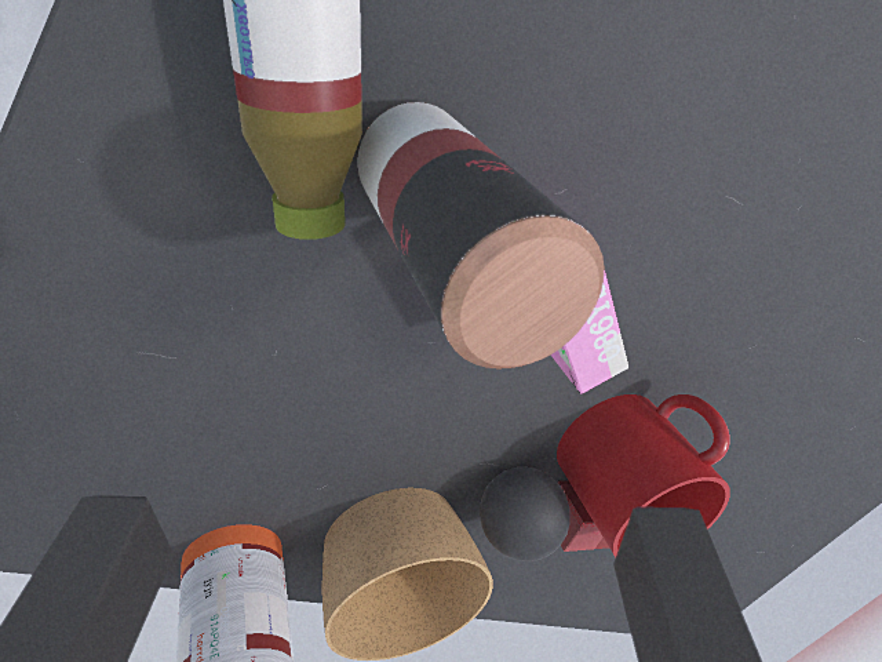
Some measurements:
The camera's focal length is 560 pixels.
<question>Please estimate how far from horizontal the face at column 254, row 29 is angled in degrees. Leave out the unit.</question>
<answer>41</answer>
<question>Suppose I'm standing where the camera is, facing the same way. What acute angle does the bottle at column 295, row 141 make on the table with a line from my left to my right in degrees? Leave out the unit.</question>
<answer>86</answer>
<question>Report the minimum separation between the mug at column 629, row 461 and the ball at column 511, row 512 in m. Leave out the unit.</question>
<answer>0.010</answer>
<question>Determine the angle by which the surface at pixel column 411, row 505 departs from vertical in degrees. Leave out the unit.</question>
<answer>10</answer>
